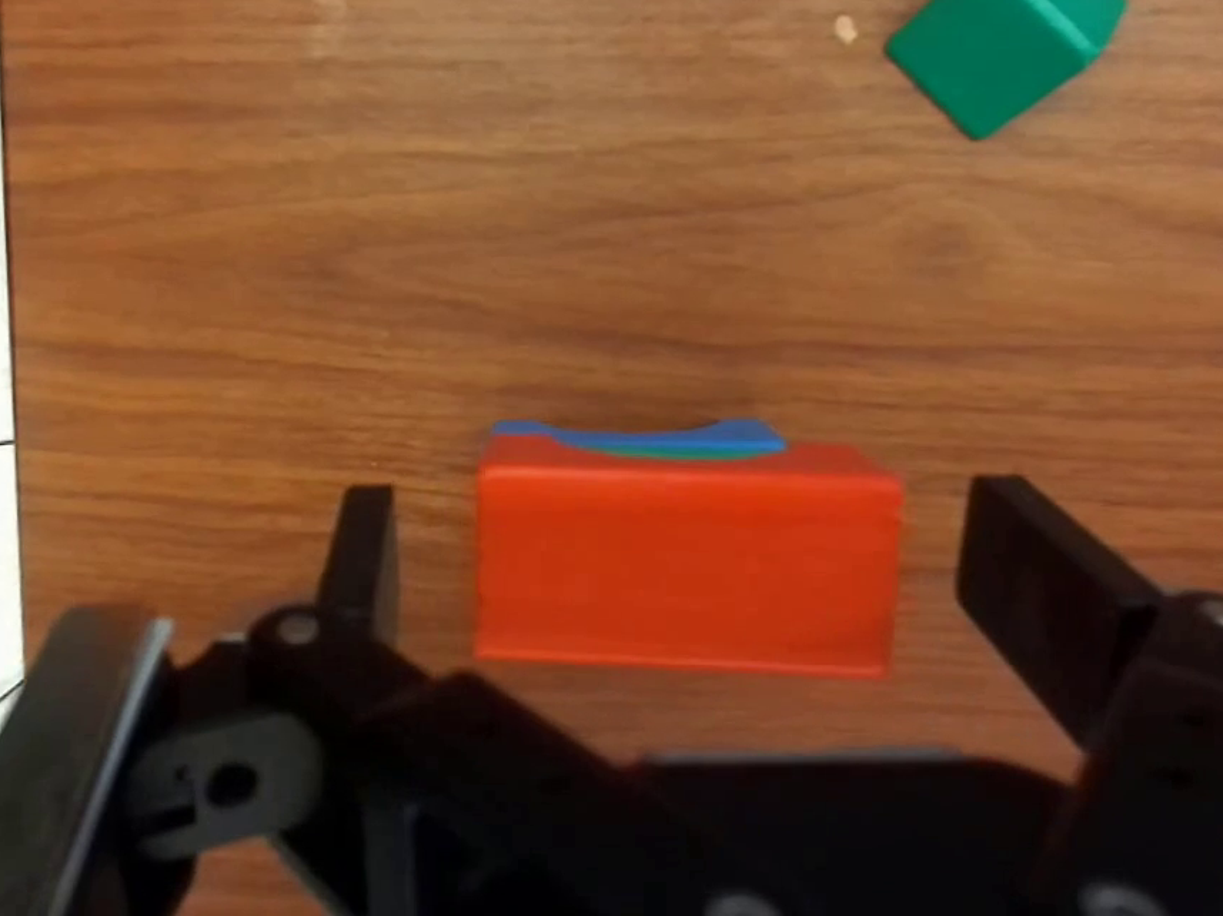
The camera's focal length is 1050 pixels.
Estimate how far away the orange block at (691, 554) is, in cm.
16.8
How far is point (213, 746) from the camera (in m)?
0.110
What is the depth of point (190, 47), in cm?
23.3
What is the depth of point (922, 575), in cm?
23.5
